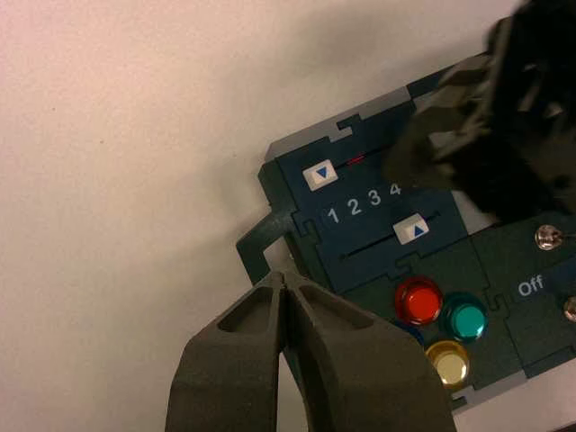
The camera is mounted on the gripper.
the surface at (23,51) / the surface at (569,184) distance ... 15.4 in
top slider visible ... YES
